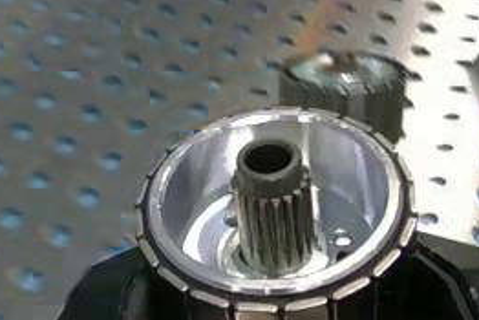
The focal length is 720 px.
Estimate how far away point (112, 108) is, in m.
0.227
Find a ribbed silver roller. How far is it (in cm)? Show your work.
Position in the image: (357, 85)
Endpoints: (284, 64), (404, 104)
Size in pixels = sqrt((404 - 284)^2 + (104 - 64)^2) = 126 px
Actual size ≈ 4.0 cm
Depth = focal length * actual size / size in pixels = 720 * 4.0 / 126 = 22.9 cm
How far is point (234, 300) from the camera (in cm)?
8.2
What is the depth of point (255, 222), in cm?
8.8
